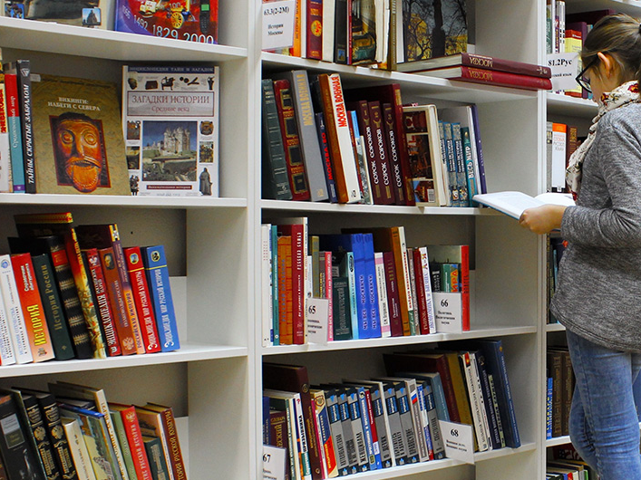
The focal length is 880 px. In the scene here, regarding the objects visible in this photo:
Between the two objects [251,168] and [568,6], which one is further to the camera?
[568,6]

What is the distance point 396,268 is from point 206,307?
47cm

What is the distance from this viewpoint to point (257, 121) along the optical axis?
192 cm

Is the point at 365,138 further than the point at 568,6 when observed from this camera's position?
No

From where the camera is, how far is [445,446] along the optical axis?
2217 mm

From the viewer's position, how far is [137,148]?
1.95 m

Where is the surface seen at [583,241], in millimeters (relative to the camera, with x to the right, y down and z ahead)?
(575, 3, 1890)

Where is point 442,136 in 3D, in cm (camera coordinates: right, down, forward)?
(31, -27, 225)

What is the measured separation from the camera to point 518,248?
247 cm

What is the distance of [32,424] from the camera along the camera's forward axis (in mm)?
1711

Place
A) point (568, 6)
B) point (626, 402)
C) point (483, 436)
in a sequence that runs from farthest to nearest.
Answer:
point (568, 6)
point (483, 436)
point (626, 402)

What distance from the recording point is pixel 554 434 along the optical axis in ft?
8.16

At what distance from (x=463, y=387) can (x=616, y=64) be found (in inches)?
35.6

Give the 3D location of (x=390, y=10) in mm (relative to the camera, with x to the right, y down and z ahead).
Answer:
(166, -546, 2087)

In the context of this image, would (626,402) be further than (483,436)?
No

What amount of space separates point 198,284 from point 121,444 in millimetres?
439

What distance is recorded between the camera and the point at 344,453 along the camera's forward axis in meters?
2.10

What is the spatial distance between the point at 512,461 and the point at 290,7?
4.61 ft

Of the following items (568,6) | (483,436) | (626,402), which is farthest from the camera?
(568,6)

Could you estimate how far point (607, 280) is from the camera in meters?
1.90

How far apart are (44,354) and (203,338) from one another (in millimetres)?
440

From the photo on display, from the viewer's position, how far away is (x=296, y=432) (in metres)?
2.02

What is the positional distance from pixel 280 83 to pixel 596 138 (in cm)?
71
